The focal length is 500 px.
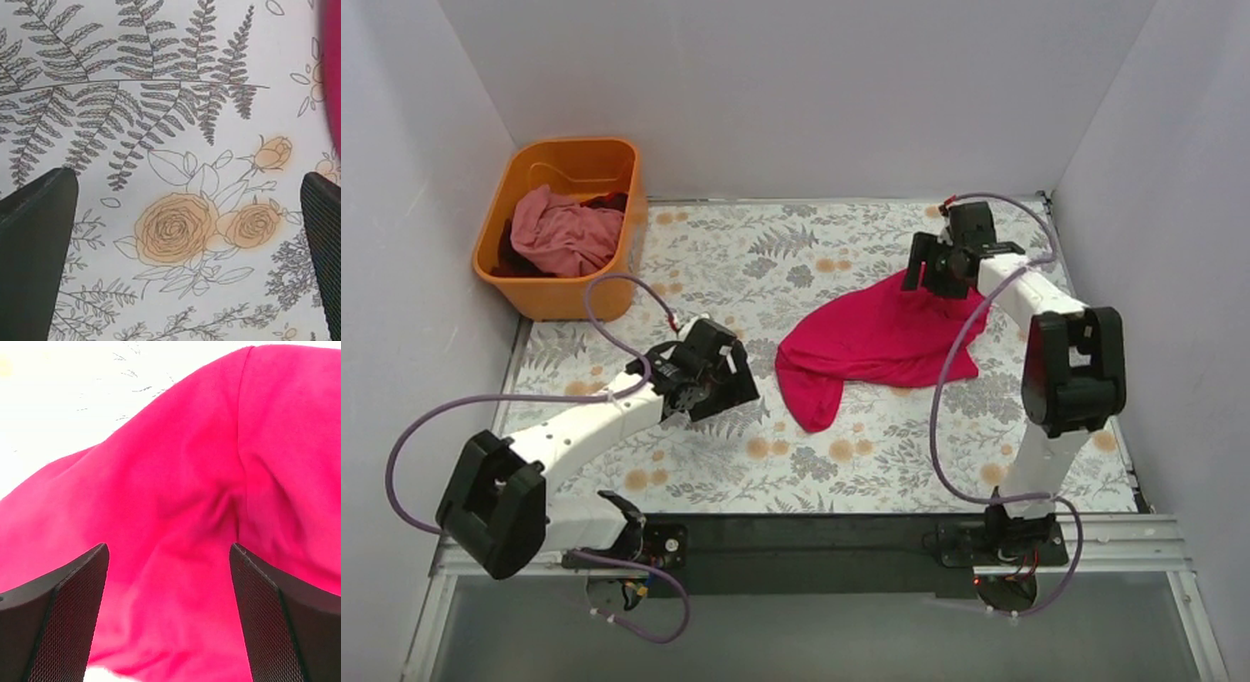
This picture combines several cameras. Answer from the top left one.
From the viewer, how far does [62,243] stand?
0.465 ft

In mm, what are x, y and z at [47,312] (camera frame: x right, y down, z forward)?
(-30, 35, 130)

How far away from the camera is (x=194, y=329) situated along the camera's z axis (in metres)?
0.273

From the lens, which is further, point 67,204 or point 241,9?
point 241,9

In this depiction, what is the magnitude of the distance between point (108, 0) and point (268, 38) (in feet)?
0.224

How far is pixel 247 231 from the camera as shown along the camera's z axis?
250mm

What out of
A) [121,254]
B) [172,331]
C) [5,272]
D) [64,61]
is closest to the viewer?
[5,272]

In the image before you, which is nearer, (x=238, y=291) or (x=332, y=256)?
(x=332, y=256)

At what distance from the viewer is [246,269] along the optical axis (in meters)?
0.263

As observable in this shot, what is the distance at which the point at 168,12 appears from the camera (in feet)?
0.600

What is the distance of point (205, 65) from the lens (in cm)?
19.9

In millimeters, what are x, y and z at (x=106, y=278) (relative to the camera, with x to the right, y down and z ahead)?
(-29, 49, 237)

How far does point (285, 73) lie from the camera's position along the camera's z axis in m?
0.212

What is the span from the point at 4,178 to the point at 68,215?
2.39 inches

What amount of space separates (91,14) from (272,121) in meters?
0.093

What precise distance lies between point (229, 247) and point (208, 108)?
0.257 ft

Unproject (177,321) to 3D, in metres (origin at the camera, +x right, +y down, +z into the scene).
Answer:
(0.004, 0.077, 0.265)

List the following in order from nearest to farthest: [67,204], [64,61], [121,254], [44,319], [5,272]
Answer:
[5,272], [44,319], [67,204], [64,61], [121,254]

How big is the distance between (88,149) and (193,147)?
44 mm

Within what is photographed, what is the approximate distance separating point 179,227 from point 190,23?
0.311 feet

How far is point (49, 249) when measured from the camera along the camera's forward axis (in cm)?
13.0

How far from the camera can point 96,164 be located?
0.675 ft

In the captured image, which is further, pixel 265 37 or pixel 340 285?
pixel 265 37
